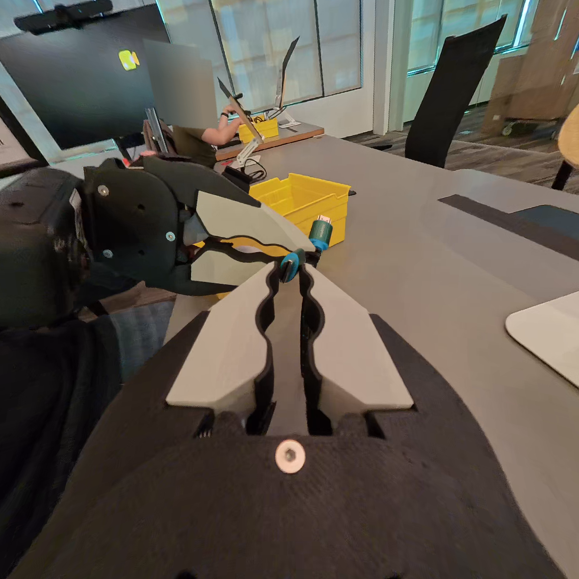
Judge whether the black chair @ column 448, row 93 lies more than 600 millimeters away from the camera. Reply YES or NO. YES
Tell me the distance between the camera and the dark strip @ column 501, row 219. [mm] Leave out the unit. 438
Now determine: the spot at column 388, row 157 or the spot at column 412, row 197, which is farther from the camera? spot at column 388, row 157
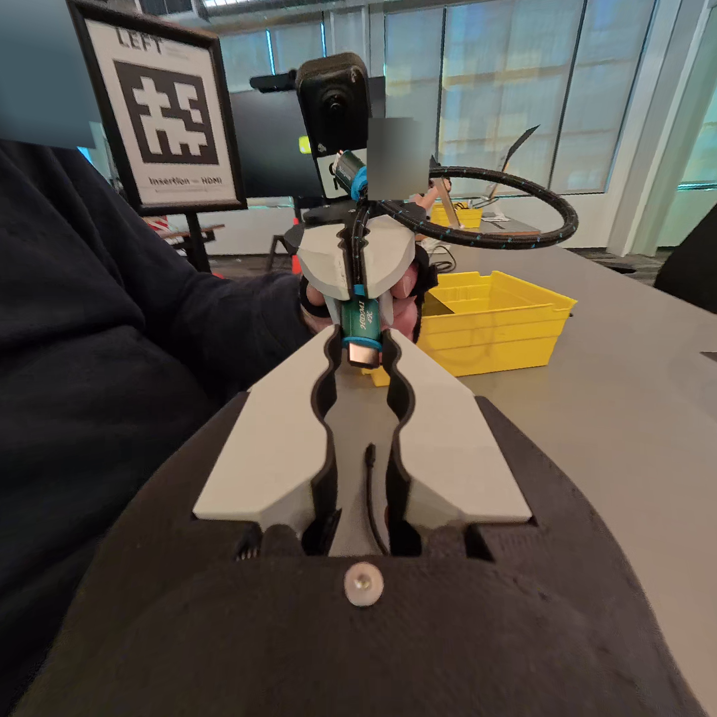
Judge whether the black-framed sign @ column 160, row 114 lies more than 300 millimeters away from the camera. Reply YES or NO. YES
Tell me the distance between the camera and the smooth grey table @ column 602, row 435. [mm] Leave out the unit. 346
Now determine: the spot at column 19, row 207 or the green plug @ column 359, row 323, which is farther from the camera? spot at column 19, row 207
